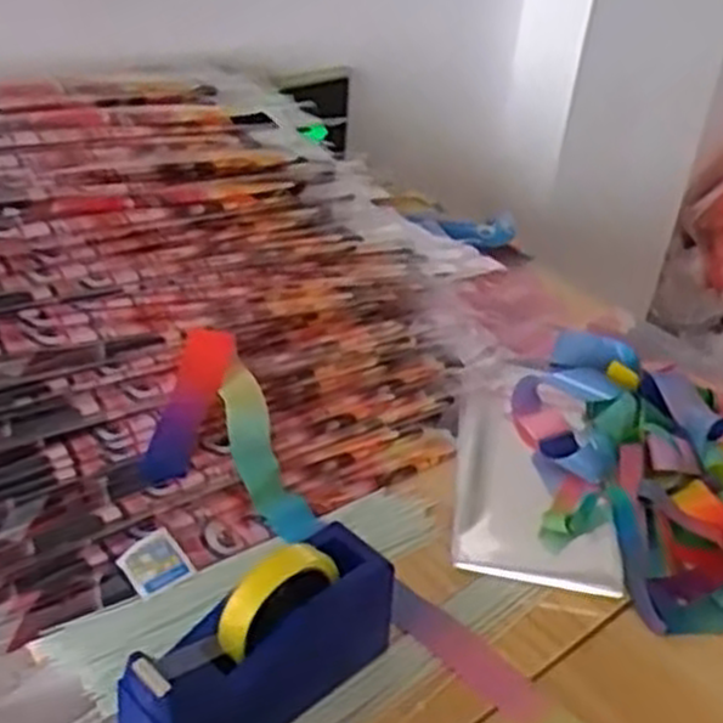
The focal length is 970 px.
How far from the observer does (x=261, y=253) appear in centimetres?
106.0

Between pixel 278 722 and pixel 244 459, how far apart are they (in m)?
0.284

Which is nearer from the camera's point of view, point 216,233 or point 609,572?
point 609,572

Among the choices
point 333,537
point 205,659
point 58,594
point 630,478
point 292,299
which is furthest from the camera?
point 292,299

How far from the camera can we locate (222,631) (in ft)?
2.130

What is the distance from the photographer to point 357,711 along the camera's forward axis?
71.4cm

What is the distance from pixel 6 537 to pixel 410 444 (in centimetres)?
39.3

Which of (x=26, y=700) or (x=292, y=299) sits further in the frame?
(x=292, y=299)

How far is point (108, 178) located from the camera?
3.639 feet

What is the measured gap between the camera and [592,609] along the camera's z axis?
81.0cm

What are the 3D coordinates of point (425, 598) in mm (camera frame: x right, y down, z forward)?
(55, 203, 821)

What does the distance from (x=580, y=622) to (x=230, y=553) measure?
312 mm

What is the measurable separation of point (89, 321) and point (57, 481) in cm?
16.8

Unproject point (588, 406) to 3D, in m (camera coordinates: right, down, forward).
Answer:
(0.242, 0.048, 1.033)

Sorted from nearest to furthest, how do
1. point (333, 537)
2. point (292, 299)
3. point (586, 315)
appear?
point (333, 537) → point (292, 299) → point (586, 315)

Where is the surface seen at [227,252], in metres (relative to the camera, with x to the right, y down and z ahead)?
(-0.144, -0.117, 1.052)

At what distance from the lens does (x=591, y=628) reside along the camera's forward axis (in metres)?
0.795

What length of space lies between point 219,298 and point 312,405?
14.7 cm

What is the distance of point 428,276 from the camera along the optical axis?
109.6cm

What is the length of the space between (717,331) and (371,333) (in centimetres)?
153.8

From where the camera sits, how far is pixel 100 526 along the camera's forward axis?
0.859m

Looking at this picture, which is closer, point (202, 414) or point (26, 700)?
point (26, 700)

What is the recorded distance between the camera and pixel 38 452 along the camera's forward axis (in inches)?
34.58
